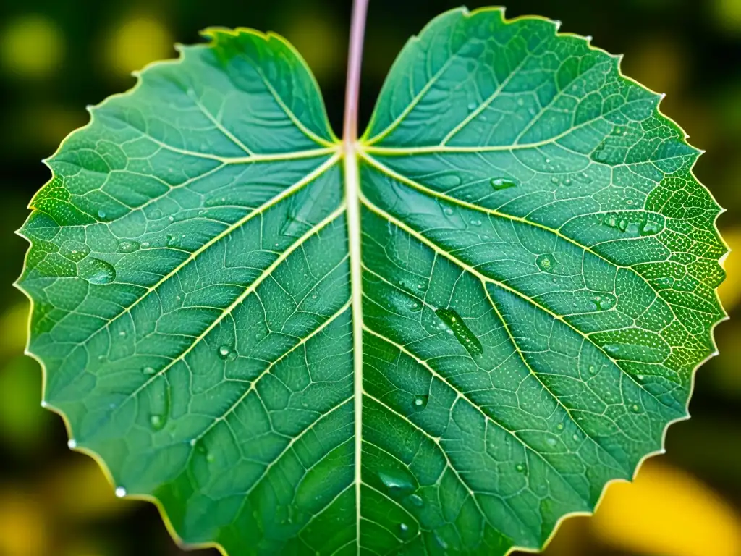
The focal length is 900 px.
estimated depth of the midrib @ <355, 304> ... 13.2 cm
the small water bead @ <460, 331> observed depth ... 12.9 cm
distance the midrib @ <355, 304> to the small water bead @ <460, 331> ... 1.6 cm
